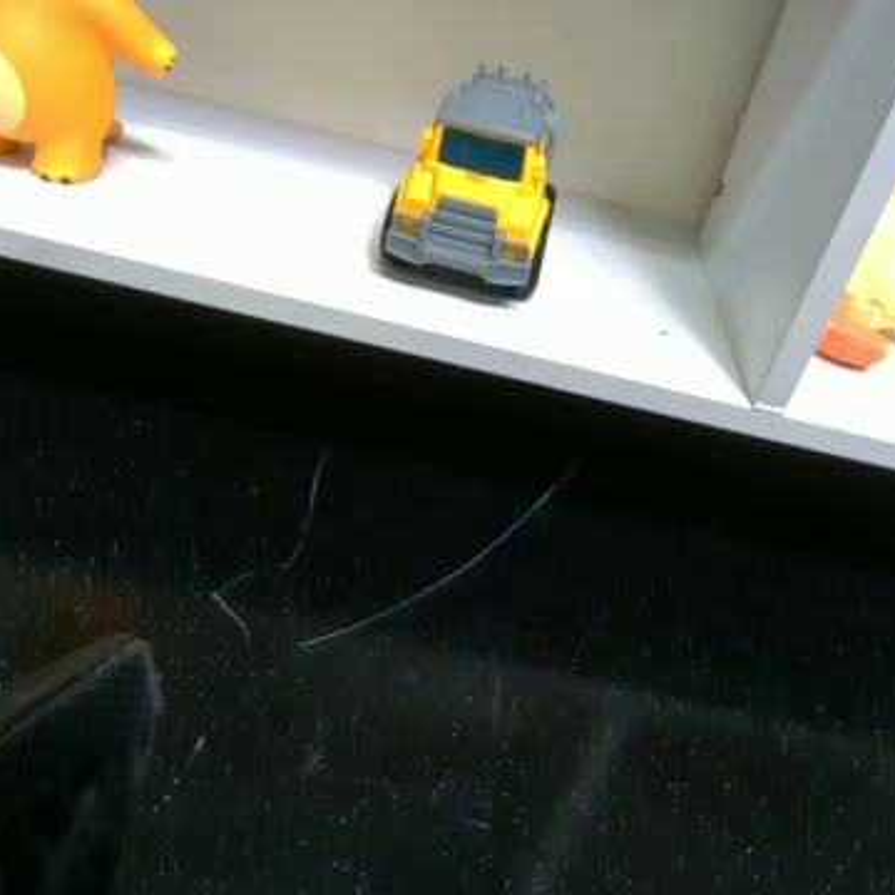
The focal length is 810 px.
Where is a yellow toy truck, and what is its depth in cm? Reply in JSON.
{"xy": [476, 195], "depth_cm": 29.4}
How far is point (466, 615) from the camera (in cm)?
31.2
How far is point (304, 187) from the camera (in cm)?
37.6
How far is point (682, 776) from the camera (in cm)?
27.3
